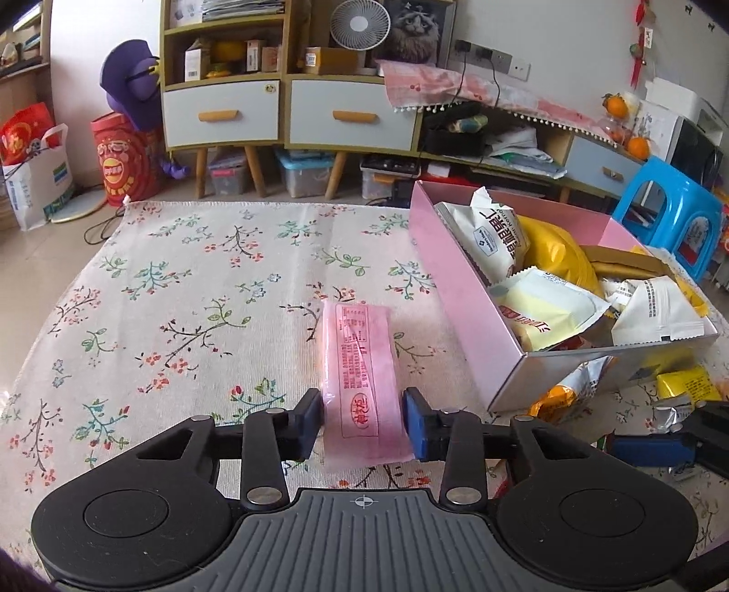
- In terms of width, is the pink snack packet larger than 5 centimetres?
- no
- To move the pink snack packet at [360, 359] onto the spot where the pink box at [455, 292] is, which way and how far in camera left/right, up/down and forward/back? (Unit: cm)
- 5.7 centimetres to the right; 3.3 centimetres up; 5.4 centimetres forward
